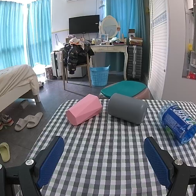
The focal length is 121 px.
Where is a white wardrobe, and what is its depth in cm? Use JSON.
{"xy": [163, 40], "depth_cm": 111.8}
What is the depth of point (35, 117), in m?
1.197
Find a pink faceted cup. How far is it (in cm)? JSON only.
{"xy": [84, 112], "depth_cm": 32.8}
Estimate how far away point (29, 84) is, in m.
1.337
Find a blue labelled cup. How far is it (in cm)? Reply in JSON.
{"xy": [178, 123], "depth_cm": 25.0}
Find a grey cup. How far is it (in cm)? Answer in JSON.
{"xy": [127, 108], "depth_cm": 32.3}
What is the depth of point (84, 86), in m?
2.117
